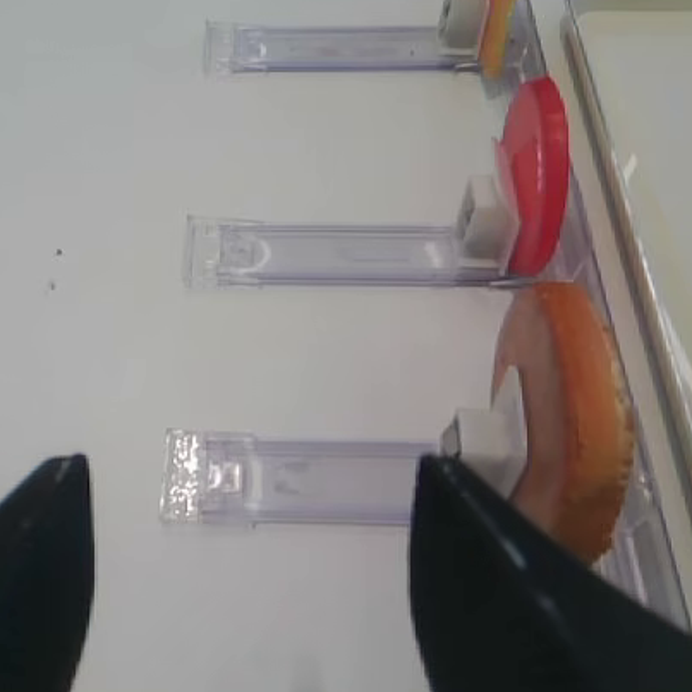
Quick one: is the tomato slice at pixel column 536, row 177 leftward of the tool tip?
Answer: No.
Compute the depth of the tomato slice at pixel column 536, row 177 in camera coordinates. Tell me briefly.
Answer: The depth is 335 millimeters.
